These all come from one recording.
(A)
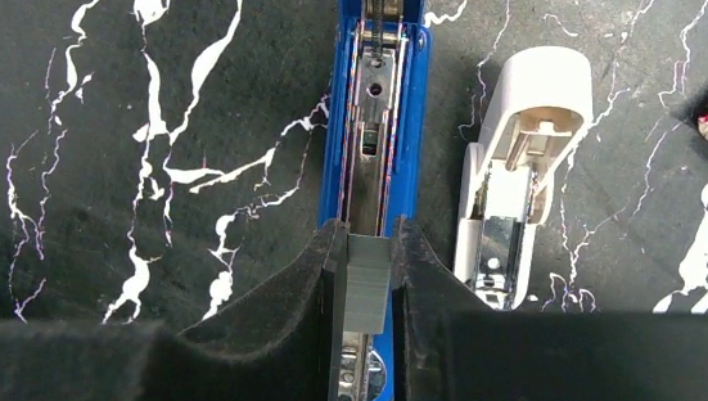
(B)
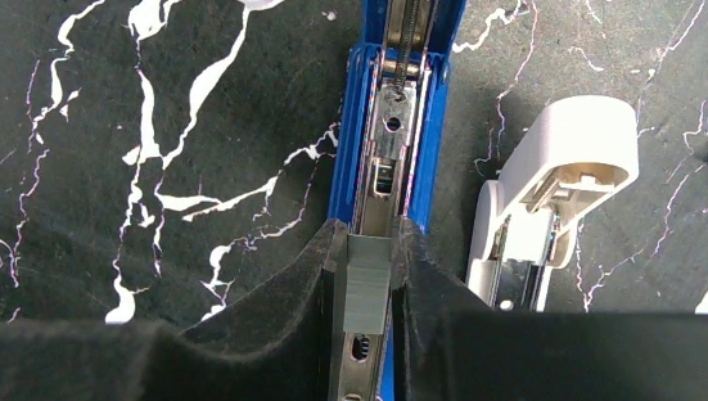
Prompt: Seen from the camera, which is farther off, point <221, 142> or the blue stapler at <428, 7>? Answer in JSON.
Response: {"estimate": "point <221, 142>"}

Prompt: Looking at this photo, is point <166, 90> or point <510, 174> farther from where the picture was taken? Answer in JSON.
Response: {"estimate": "point <166, 90>"}

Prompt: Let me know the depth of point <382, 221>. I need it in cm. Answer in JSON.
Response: {"estimate_cm": 16.4}

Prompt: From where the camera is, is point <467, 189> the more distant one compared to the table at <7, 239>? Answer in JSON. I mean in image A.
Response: {"estimate": false}

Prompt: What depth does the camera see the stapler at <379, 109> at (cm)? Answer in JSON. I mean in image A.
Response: {"estimate_cm": 17.0}

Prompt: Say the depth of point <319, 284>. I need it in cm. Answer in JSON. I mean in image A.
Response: {"estimate_cm": 10.0}

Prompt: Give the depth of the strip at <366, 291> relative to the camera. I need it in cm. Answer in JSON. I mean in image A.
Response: {"estimate_cm": 15.8}

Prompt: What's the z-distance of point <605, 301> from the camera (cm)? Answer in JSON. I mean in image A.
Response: {"estimate_cm": 20.8}

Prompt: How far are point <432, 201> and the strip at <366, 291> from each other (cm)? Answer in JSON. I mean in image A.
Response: {"estimate_cm": 5.9}

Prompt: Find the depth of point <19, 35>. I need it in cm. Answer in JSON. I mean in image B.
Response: {"estimate_cm": 18.7}

